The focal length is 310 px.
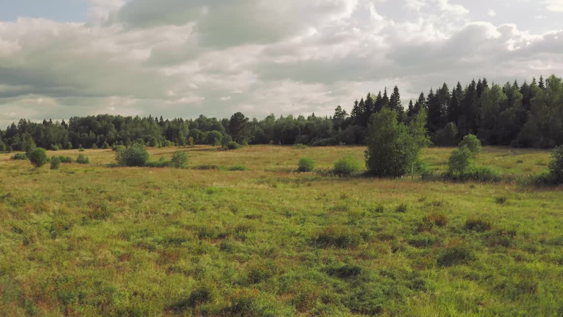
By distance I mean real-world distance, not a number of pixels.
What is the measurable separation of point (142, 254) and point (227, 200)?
27.5 ft

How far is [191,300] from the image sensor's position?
7.17 metres

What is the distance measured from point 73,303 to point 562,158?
3005 cm

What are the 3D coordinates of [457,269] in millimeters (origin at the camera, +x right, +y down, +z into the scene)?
(4900, 3103, 8695)

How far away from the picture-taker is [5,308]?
6373mm

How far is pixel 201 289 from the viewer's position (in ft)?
24.1

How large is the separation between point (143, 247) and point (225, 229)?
3078 mm

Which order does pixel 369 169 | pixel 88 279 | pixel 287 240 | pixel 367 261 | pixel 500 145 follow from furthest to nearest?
pixel 500 145 → pixel 369 169 → pixel 287 240 → pixel 367 261 → pixel 88 279

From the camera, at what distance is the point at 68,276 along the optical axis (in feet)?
26.4

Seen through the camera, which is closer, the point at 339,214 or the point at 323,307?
the point at 323,307

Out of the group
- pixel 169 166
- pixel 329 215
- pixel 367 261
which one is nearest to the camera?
pixel 367 261

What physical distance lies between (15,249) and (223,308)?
8382 millimetres

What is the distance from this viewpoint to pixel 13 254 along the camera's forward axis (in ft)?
32.1

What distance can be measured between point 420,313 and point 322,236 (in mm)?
5252

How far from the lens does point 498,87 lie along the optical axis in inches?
3100

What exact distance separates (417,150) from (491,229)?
63.9 feet

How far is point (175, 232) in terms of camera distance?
12.3 m

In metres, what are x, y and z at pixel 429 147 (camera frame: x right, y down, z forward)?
(32.80, -2.42, 69.28)

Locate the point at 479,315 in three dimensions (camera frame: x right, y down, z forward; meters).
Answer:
(4.08, 3.24, 6.45)

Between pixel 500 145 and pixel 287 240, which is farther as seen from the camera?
pixel 500 145

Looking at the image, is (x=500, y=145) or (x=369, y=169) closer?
(x=369, y=169)

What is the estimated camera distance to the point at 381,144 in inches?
1212

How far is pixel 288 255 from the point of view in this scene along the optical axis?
999cm
